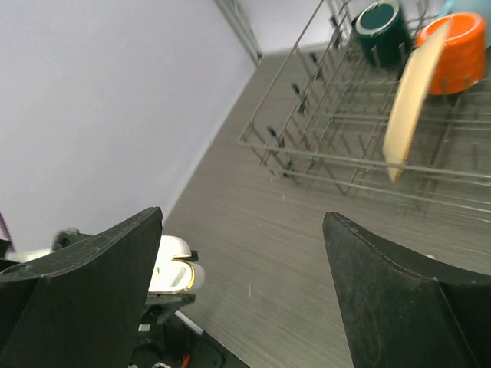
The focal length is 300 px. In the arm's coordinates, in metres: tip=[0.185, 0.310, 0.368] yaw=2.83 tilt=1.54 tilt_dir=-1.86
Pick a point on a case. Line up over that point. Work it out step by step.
Case: pixel (172, 264)
Going straight down, the gripper lands at: (389, 338)
Gap right in the image ≈ -0.082 m
Gap up in the image ≈ 0.007 m
Image right, in the arm's axes = (cos(yaw), sin(yaw)) = (cos(2.83), sin(2.83)) = (-0.952, 0.307)
Image up, in the arm's axes = (-sin(yaw), cos(yaw)) = (-0.307, -0.952)
Move = gap right · image right + gap up · image up = -0.082 · (-0.952, 0.307) + 0.007 · (-0.307, -0.952) = (0.076, -0.032) m
New position = tip + move = (0.185, 0.310) + (0.076, -0.032) = (0.261, 0.278) m
Length of the move = √(0.076² + (-0.032)²) = 0.082 m
Lined up before moving (within 0.02 m)? 0.082 ≥ 0.02, so no
